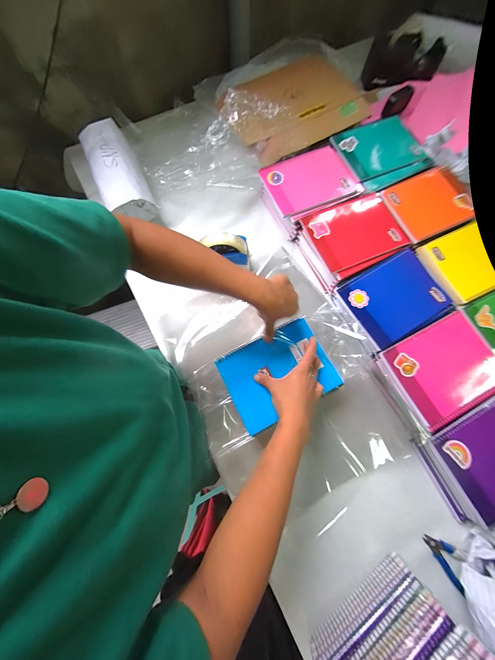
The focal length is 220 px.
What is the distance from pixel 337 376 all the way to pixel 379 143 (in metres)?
0.594

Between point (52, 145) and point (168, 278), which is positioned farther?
point (52, 145)

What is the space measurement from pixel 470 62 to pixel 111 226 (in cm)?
113.4

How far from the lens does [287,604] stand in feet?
1.241

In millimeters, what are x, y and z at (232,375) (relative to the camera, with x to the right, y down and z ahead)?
(-28, 85, 415)

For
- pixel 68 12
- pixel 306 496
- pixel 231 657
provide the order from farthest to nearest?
pixel 68 12 → pixel 306 496 → pixel 231 657

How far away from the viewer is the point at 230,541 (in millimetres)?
242

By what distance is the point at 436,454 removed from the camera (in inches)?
15.55

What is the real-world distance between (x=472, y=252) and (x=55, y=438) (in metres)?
0.751

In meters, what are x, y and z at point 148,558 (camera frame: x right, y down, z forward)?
(-0.081, 0.189, 0.182)

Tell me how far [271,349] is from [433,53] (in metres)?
0.985

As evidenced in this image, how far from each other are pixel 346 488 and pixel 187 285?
47.2cm

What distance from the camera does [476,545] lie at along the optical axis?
381 mm

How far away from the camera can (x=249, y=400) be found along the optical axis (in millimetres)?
405

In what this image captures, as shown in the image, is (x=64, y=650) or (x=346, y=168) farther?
(x=346, y=168)

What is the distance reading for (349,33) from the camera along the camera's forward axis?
2.615 feet

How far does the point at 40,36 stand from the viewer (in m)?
0.479

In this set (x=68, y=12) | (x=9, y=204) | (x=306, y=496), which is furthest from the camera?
(x=68, y=12)

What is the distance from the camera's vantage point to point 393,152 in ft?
1.796

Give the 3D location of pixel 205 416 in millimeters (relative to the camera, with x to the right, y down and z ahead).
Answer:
(-85, 175, 449)

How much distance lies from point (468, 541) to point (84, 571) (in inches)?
23.55

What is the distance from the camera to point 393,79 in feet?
2.176

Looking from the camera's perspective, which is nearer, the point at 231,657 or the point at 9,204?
the point at 9,204
